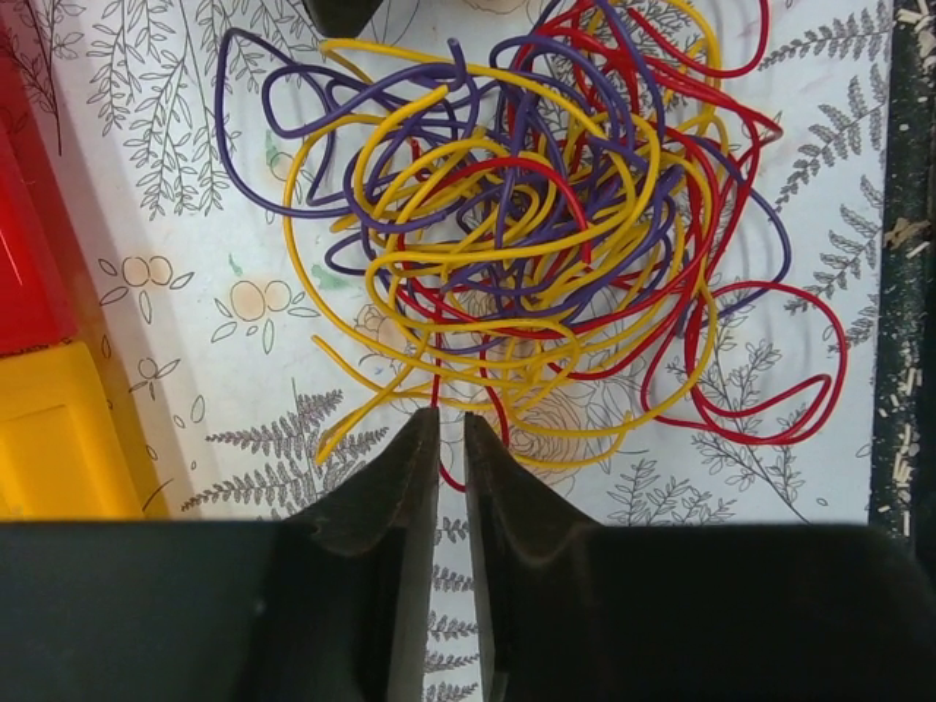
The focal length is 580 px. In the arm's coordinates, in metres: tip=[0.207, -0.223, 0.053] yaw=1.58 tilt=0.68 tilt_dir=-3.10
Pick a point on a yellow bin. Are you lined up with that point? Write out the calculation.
Yellow bin: pixel (63, 467)
Going straight down, the gripper lands at: (456, 389)
Error right in the picture ~ -0.106 m
Error up in the picture ~ -0.014 m
Picture right, in the arm's axes = (cos(yaw), sin(yaw)) = (cos(1.58), sin(1.58)) = (-0.009, 1.000)
Picture up, in the arm's axes = (-sin(yaw), cos(yaw)) = (-1.000, -0.009)
Move = error right * picture right + error up * picture up = -0.106 * (-0.009, 1.000) + (-0.014) * (-1.000, -0.009) = (0.015, -0.106) m
Goal = tip + move = (0.207, -0.223) + (0.015, -0.106) = (0.222, -0.329) m
Length of the move = sqrt(0.015**2 + (-0.106)**2) = 0.107 m
Lined up (within 0.02 m)? 0.107 >= 0.02, so no
